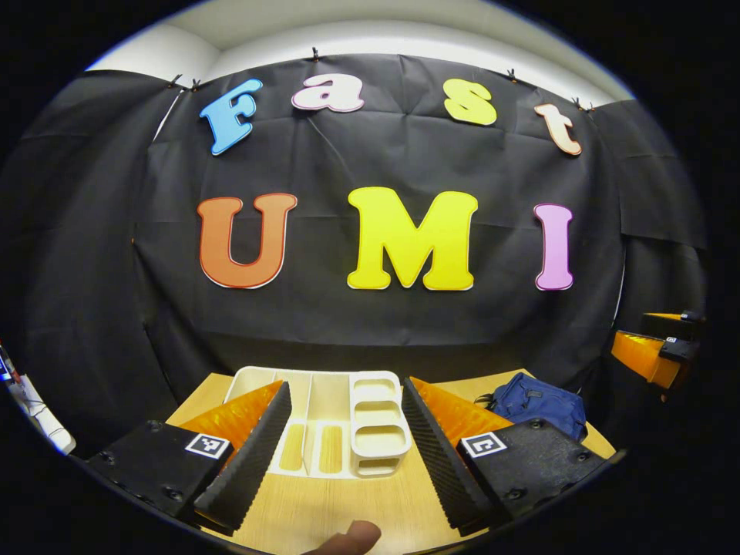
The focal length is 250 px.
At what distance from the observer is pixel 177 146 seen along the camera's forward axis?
51.6 centimetres

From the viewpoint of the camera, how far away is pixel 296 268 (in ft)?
1.90

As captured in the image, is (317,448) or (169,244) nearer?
(317,448)

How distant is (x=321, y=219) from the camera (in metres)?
0.58

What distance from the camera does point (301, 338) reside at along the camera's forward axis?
590 millimetres

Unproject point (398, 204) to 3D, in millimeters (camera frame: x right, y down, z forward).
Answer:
(72, -202, 578)

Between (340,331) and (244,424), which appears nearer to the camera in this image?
(244,424)

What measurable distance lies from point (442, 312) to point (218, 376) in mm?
692

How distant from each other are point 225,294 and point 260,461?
0.60m

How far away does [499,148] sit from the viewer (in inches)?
22.05

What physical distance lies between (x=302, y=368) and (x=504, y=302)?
59.6 cm

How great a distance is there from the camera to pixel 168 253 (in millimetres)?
535

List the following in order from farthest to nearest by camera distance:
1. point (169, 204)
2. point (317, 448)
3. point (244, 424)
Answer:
point (169, 204), point (317, 448), point (244, 424)

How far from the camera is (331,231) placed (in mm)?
580

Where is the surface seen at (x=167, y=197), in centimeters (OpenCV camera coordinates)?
(-60.7, -28.4, 52.5)

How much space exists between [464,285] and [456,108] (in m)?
0.59

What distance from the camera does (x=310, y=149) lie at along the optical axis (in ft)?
1.83

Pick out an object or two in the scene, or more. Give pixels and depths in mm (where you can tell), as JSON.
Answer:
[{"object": "white plastic bookshelf", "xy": [331, 421], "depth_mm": 463}, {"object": "light wooden table", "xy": [331, 516]}, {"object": "blue schoolbag", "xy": [543, 401], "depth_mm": 384}]
